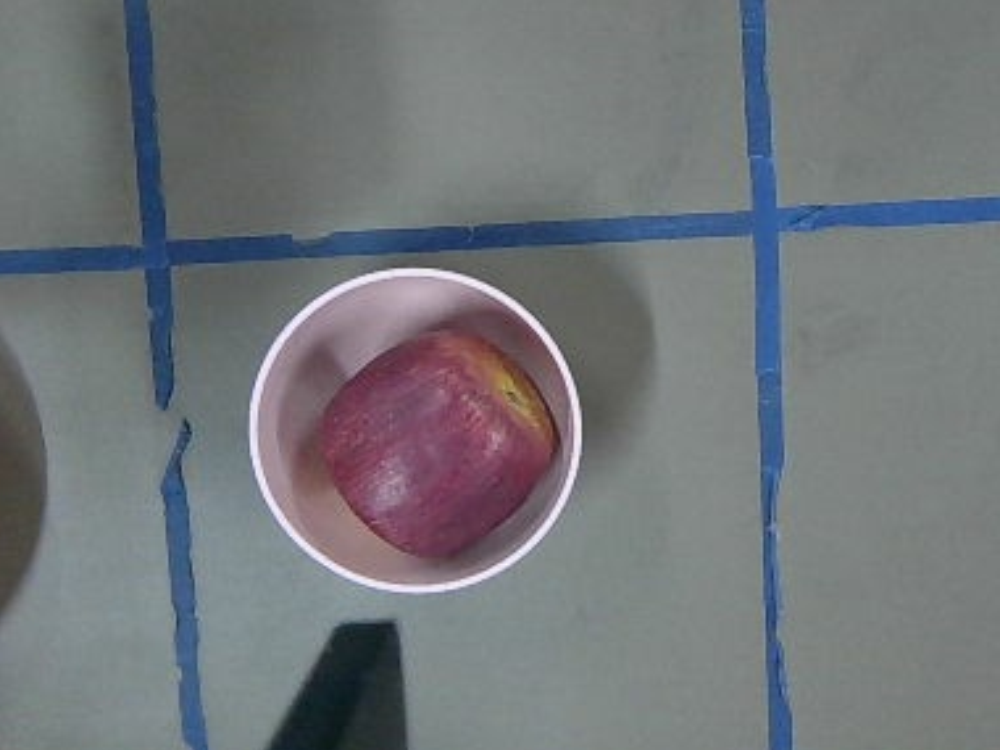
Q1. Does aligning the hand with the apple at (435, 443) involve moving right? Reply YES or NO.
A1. NO

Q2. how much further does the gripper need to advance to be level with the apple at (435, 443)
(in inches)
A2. 11.3 in ahead.

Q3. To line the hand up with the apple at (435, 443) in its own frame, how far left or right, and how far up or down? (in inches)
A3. Go 4.1 in to the left and 2.4 in down.

